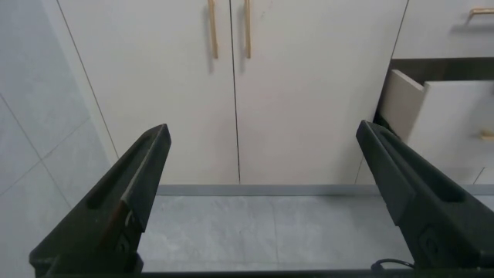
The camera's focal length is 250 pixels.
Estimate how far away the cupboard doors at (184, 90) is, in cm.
71.0
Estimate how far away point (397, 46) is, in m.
0.638
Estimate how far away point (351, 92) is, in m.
0.709
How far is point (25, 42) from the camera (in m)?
0.536
